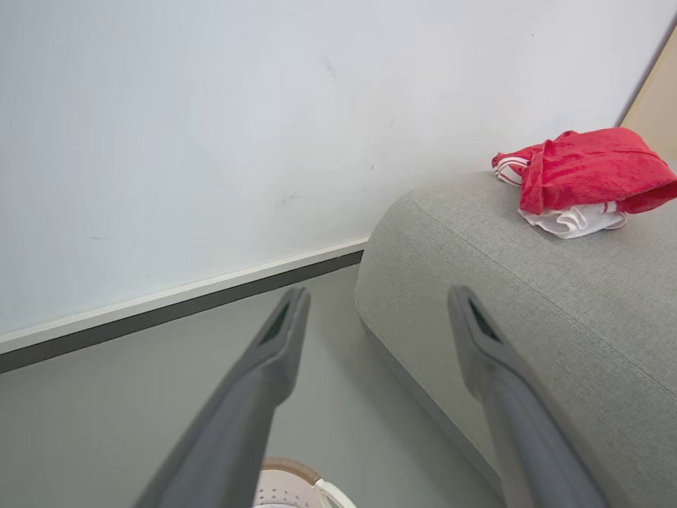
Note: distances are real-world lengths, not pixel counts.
Input: Estimate the distance that separates the spot at pixel column 608, row 379 and the spot at pixel column 647, row 81. Answer in a sentence.
Output: In the real scene, the spot at pixel column 608, row 379 and the spot at pixel column 647, row 81 are separated by 140.8 centimeters, point to point.
Input: how far is the spot at pixel column 297, row 492 from the spot at pixel column 276, row 470 in real life
Answer in a sentence.
Output: distance from the spot at pixel column 276, row 470 to the spot at pixel column 297, row 492 is roughly 3.8 centimeters
Input: Guess how far the spot at pixel column 276, row 470 is from the lens. Answer in a sentence.
Output: The depth of the spot at pixel column 276, row 470 is 34.5 centimeters.
Input: Where along the depth axis is the spot at pixel column 527, row 225, counting from the camera? Answer in a sentence.
Output: The depth at the spot at pixel column 527, row 225 is 41.2 centimeters.
Input: I need to know if the spot at pixel column 297, row 492 is closer than 47 centimeters to the camera.
Output: Yes
